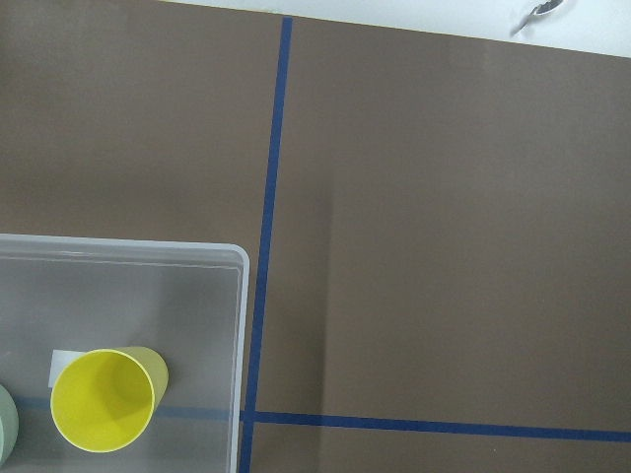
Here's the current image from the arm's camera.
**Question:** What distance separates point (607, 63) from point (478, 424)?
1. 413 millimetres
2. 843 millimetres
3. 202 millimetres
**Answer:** 1

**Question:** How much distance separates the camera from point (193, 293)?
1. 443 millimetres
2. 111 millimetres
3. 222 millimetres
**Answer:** 1

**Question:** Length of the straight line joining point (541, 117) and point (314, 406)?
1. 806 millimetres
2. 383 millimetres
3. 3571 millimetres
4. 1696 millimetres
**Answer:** 2

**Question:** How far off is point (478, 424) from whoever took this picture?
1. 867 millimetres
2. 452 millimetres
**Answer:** 2

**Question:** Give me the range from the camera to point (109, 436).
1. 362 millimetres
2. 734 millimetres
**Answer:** 1

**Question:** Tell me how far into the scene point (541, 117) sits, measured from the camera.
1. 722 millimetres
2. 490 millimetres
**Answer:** 2

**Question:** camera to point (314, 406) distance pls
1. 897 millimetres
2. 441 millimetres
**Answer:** 2

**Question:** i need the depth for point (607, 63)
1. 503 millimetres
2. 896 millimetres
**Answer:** 1

